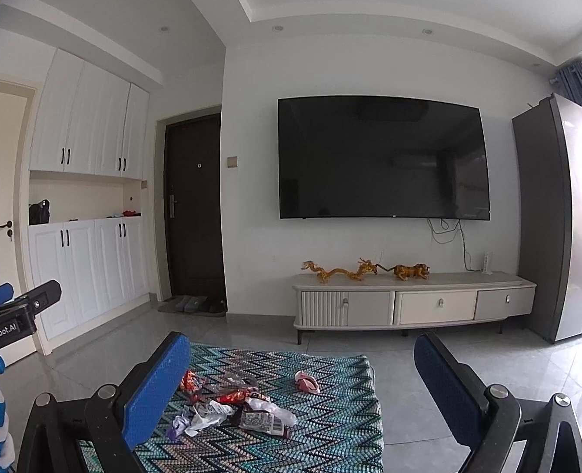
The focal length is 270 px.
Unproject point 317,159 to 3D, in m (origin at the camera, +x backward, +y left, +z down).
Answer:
(-1.771, -0.180, -0.525)

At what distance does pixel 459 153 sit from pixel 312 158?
1080 millimetres

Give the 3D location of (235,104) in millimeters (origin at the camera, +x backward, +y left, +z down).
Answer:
(-1932, 446, -1062)

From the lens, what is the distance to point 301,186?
1.802m

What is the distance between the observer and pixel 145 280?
255.7 centimetres

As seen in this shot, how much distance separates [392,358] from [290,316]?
83.9 cm

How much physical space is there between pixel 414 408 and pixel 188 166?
2865mm

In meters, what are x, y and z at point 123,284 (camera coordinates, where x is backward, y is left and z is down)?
(-2.207, 1.640, 0.435)

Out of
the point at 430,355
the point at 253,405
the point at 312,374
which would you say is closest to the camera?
the point at 430,355

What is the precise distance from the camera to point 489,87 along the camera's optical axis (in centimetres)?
154.2

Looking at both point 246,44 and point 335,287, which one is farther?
point 246,44

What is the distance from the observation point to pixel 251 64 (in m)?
1.885

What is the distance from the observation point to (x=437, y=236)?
1.734 meters

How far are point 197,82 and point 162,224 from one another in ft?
5.193

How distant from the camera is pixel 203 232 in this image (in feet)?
8.814

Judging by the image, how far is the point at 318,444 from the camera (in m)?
0.340

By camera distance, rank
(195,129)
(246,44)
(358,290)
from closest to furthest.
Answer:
(358,290), (246,44), (195,129)

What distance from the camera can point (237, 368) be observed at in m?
0.595

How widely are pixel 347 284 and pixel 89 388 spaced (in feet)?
5.660

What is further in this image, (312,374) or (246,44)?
(246,44)

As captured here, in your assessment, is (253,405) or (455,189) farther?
(455,189)

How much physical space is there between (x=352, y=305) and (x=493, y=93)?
2139 mm

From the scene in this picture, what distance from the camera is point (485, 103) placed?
5.144ft
